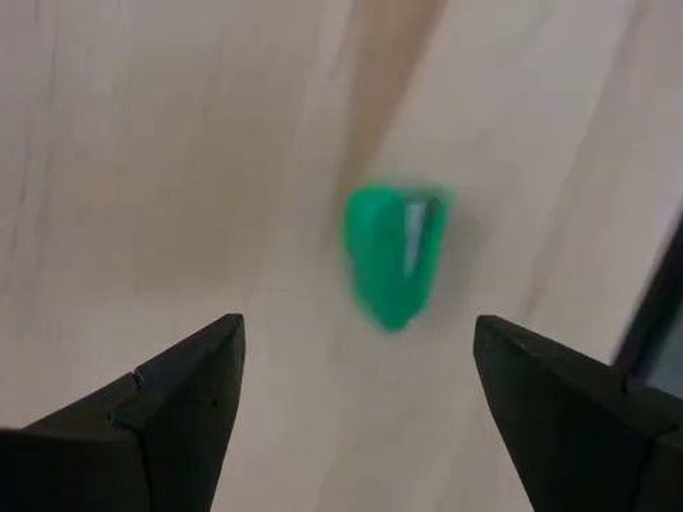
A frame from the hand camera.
The green stapler remover @ 394,255 is how far from pixel 340,88? 4.7 cm
Verify: pixel 407,23 has smaller depth from the camera than pixel 238,470. Yes
What depth does the camera see the green stapler remover @ 394,255 at? 12.7 cm
Work out how far pixel 12,413 is from the camera's viewpoint. 12.1 cm
Find the depth of pixel 660,145. 16.3 cm
